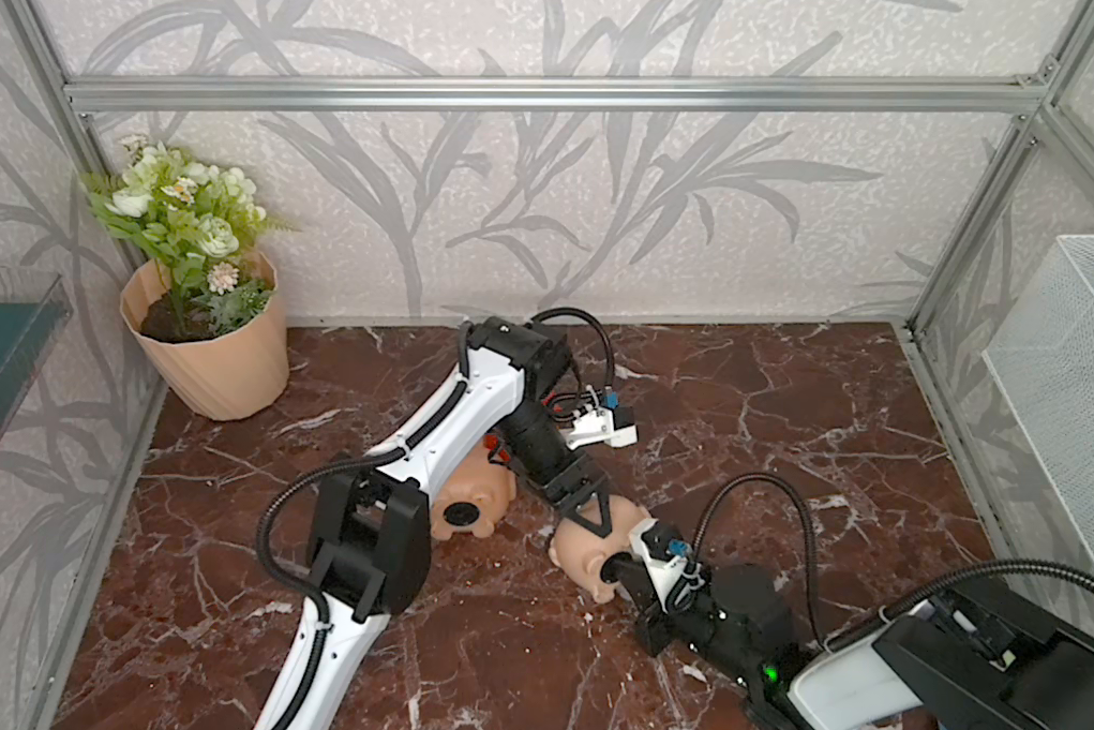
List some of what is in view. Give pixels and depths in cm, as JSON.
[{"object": "terracotta pot with flowers", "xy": [209, 315], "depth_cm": 100.1}]
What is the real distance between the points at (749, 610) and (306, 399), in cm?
69.8
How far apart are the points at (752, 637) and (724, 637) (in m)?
0.029
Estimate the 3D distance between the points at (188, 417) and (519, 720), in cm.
62.1
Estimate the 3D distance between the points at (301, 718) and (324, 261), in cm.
71.5
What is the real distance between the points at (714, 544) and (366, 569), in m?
0.505
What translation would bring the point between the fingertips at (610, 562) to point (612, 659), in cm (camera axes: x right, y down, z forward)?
0.2, 11.0, -0.3
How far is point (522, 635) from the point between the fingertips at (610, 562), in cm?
13.5
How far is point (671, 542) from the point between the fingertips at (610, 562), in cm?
14.1
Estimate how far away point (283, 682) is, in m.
0.665
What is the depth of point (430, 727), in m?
0.847
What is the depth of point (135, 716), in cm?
85.7
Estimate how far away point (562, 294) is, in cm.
123.1
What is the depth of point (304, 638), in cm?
66.5
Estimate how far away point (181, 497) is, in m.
1.039
